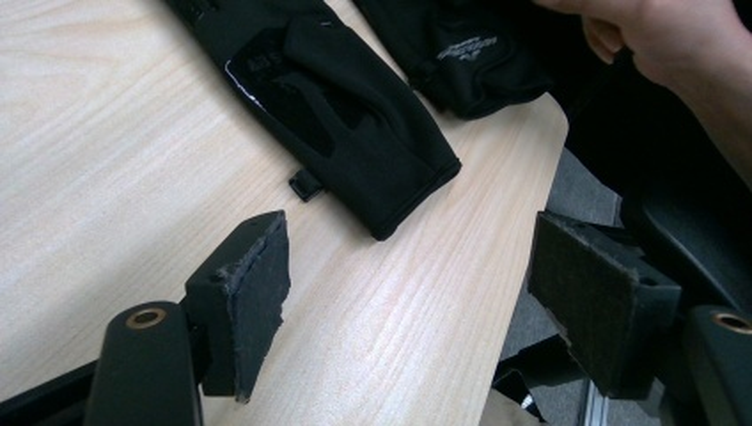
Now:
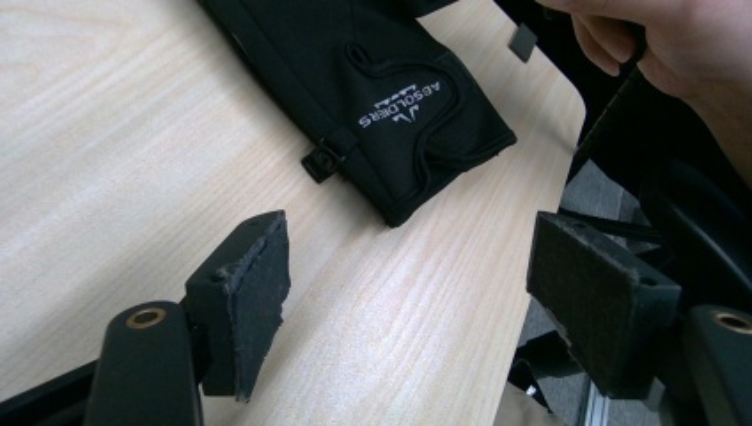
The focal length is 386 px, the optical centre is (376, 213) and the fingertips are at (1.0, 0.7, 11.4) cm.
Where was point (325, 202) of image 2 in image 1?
[314, 219]
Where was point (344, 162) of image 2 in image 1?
[328, 182]
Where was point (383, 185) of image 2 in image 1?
[367, 202]
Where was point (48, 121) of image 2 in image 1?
[42, 157]
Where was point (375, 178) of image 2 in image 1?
[360, 195]
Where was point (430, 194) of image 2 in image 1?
[408, 211]
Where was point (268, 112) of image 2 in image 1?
[256, 139]
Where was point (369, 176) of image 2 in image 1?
[353, 194]
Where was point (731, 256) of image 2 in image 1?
[709, 268]
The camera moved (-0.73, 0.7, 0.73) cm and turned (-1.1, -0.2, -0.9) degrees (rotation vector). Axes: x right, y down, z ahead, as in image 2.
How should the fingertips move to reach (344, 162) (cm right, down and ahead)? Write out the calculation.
Same point in image 1: (328, 182)
Lens distortion: small
Without the rotation = (328, 182) rotated by (1.1, 0.2, 0.9) degrees = (330, 174)
Parallax in x = 330 - 344 = -14 px
Pixels from centre = 330 - 376 = -46 px
Depth = (focal length * move right - pixels from centre * move ahead) / parallax = (386 * (-0.73) - (-46) * 0.73) / (-14) = (-281.78 - (-33.58)) / (-14) = -248.2 / (-14) = 17.7 cm
Right of the camera = (x - centre x) * depth / focal length = (344 - 376) * 17.7 / 386 = -1.5 cm
Down from the camera = (y - centre y) * depth / focal length = (162 - 213) * 17.7 / 386 = -2.3 cm
From the fingertips = (right, down, depth) - fingertips = (-1.5, -2.3, 17.7) - (1.0, 0.7, 11.4) = (-2.5, -3.0, 6.3) cm
If I closed now, would that point be between the fingertips? no
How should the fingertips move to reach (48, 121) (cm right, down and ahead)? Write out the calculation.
Same point in image 1: (42, 157)
Lens distortion: small
Without the rotation = (42, 157) rotated by (1.1, 0.2, 0.9) degrees = (44, 144)
Parallax in y = 144 - 121 = 23 px
Pixels from centre = 144 - 213 = -69 px
Depth = (focal length * move down - pixels from centre * move ahead) / parallax = (386 * 0.7 - (-69) * 0.73) / 23 = (270.2 - (-50.37)) / 23 = 320.57 / 23 = 13.9 cm
Right of the camera = (x - centre x) * depth / focal length = (48 - 376) * 13.9 / 386 = -11.8 cm
Down from the camera = (y - centre y) * depth / focal length = (121 - 213) * 13.9 / 386 = -3.3 cm
From the fingertips = (right, down, depth) - fingertips = (-11.8, -3.3, 13.9) - (1.0, 0.7, 11.4) = (-12.8, -4.0, 2.5) cm
If I closed now, would that point be between the fingertips? no
